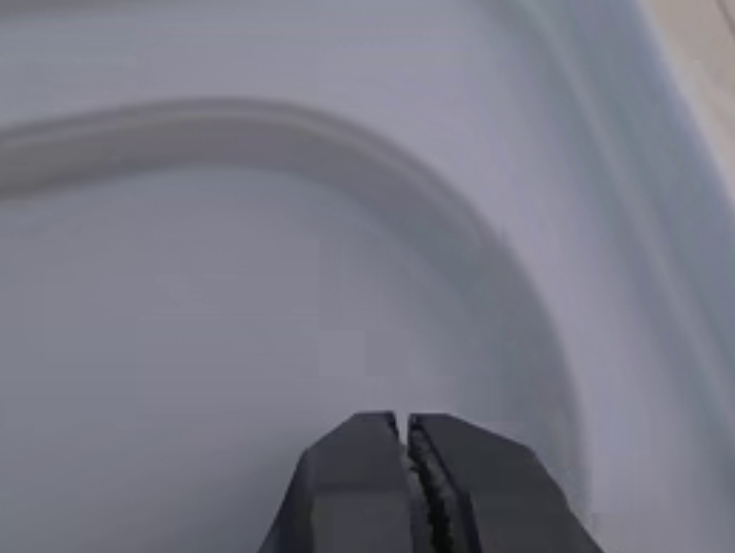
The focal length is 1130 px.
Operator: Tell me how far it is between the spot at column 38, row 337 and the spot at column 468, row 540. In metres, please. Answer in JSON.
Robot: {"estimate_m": 0.04}
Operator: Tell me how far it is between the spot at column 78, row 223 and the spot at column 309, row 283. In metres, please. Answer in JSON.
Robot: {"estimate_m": 0.02}
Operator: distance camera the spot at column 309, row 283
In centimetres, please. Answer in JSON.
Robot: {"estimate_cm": 11}
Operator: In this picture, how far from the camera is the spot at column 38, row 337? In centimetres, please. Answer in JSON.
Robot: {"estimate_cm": 9}
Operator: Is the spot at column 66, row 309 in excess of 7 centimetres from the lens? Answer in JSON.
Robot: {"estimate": true}
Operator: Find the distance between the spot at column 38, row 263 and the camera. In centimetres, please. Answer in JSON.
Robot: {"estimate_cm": 10}
